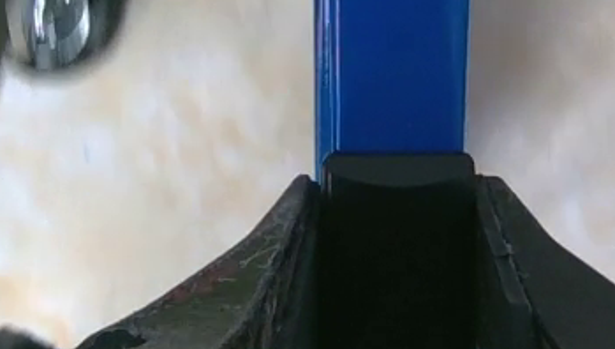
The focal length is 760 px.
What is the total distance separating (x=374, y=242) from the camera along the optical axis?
126 mm

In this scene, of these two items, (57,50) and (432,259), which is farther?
(57,50)

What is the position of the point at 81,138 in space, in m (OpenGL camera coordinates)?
(-0.058, 0.010, -0.212)

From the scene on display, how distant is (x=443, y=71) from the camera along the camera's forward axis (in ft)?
0.405

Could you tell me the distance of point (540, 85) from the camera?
177 mm

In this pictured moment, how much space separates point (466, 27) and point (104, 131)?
118 millimetres

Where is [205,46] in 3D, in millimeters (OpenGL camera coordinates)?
(-25, 32, -192)

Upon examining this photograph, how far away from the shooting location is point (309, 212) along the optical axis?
124 mm

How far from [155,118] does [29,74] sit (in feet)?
0.113

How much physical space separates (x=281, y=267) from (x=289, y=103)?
0.098 m

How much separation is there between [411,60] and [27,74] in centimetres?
12.2

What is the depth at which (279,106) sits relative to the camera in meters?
0.196

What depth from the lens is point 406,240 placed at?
4.93 inches

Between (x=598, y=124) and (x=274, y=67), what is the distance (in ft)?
0.266

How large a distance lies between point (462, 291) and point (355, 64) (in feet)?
0.137

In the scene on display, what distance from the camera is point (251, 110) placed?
0.198 metres

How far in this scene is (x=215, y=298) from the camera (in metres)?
0.091

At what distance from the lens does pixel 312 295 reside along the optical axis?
0.324 feet

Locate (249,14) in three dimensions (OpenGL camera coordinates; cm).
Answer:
(-1.4, 3.9, -18.6)
